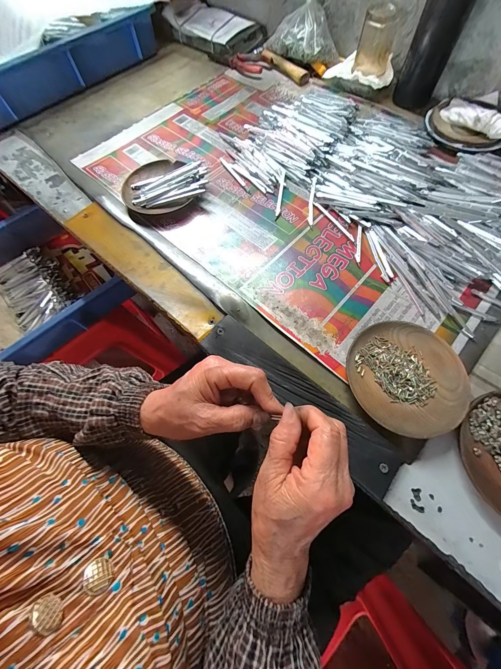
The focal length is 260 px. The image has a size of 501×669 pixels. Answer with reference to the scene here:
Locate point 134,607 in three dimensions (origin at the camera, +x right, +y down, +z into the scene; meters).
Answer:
(-0.081, 0.191, 0.194)

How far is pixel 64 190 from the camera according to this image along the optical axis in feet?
1.375

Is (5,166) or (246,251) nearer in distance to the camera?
(246,251)

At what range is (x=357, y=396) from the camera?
265 millimetres

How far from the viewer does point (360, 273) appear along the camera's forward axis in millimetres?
335

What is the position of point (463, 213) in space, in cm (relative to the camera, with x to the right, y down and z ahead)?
(26.5, -15.1, 31.9)

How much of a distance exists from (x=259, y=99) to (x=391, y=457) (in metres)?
0.617

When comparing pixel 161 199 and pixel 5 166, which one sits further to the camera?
pixel 5 166

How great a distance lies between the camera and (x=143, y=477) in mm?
299

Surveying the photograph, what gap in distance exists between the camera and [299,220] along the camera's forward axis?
1.229 feet

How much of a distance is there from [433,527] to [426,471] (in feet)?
0.142

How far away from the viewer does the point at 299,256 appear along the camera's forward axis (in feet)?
1.145

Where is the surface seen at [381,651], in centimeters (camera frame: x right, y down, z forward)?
(31.4, 75.1, 65.4)

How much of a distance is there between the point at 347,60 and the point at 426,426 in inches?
25.29

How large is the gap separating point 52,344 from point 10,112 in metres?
0.425

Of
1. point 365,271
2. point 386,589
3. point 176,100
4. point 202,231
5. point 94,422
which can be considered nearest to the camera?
point 94,422

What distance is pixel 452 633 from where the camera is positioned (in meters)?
0.641

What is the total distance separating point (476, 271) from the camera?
0.311 metres

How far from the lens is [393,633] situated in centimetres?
49.4

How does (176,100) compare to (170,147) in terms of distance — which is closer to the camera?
(170,147)

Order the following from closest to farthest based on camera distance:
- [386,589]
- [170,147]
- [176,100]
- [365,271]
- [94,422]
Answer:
[94,422]
[365,271]
[170,147]
[176,100]
[386,589]

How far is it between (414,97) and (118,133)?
0.531 meters

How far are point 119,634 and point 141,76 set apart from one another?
818 millimetres
